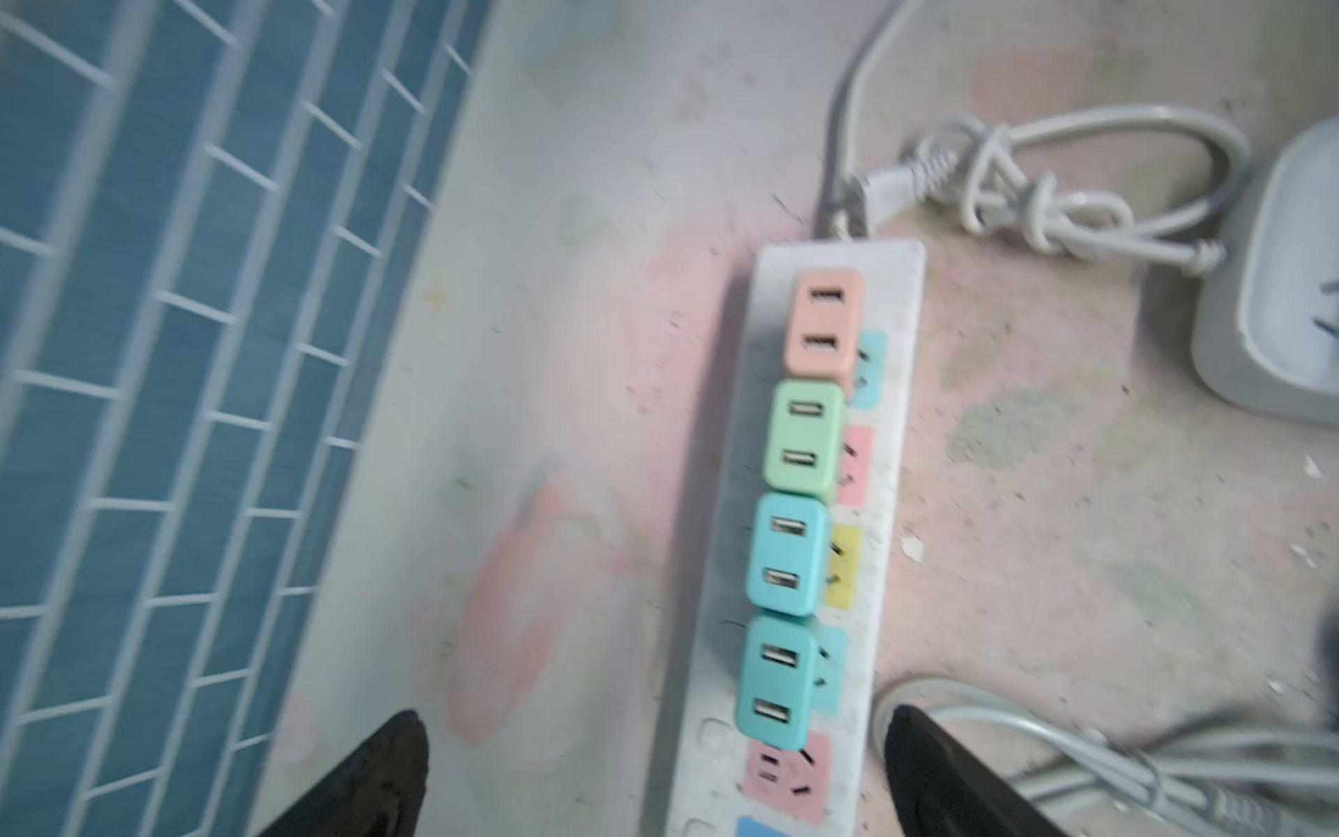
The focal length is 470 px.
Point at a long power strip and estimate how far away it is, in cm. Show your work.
Location: (750, 789)
Opposite edges: (713, 528), (889, 550)
Apparent span = sqrt((889 - 713)^2 + (550 - 528)^2) = 177 px
Physical span: about 7.8 cm
Depth = focal length * physical span / apparent span = 470 * 7.8 / 177 = 20.7 cm
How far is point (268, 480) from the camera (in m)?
0.353
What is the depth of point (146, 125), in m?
0.268
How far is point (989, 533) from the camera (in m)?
0.212
